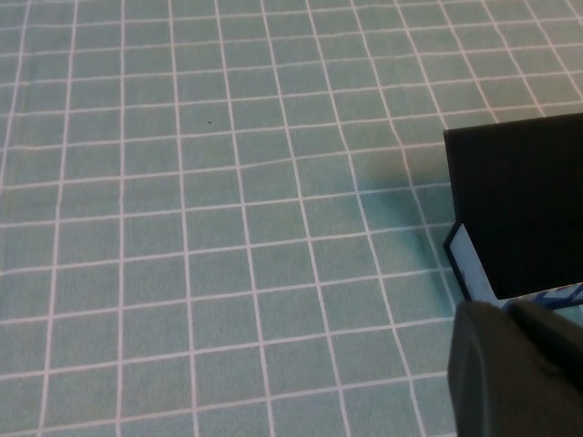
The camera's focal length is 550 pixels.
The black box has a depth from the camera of 39.2 cm.
